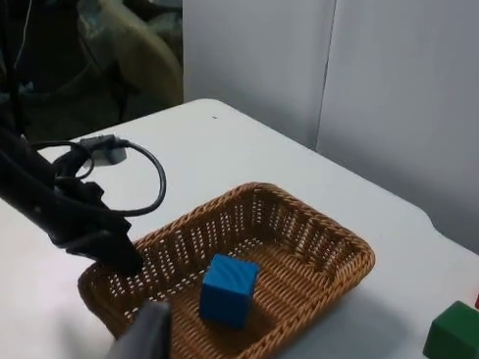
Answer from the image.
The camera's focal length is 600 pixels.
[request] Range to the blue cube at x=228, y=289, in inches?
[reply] About 24 in
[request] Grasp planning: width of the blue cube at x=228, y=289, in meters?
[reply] About 0.05 m
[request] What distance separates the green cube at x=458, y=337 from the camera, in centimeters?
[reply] About 60 cm
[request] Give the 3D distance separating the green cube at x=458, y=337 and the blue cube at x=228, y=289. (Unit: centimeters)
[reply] About 23 cm
